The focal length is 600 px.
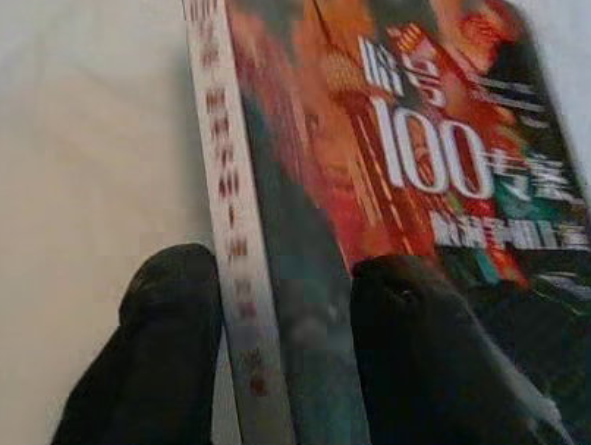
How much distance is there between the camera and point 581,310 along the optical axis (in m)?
0.181

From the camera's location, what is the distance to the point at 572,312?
0.585 feet

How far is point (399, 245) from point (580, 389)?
0.067 m

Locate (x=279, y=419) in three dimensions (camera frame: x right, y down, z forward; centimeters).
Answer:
(-0.3, 3.1, 9.4)

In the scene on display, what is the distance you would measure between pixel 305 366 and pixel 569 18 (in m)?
0.213

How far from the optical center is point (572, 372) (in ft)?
0.553

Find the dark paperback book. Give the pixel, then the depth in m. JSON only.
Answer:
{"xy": [411, 232], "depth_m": 0.154}

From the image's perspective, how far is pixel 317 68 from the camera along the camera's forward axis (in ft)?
0.494

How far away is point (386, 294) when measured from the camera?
0.085 metres

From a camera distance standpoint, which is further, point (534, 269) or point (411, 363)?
point (534, 269)

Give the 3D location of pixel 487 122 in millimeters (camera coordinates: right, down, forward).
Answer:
(59, -31, 194)

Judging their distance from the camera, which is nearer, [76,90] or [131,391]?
[131,391]

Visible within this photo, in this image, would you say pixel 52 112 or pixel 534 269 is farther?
pixel 52 112

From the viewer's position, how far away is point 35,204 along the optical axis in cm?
19.5

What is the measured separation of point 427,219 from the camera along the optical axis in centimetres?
16.1

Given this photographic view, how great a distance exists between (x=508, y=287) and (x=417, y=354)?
0.105 m

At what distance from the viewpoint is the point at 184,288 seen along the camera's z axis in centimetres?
8.2

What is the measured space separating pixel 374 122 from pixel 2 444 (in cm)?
14.2
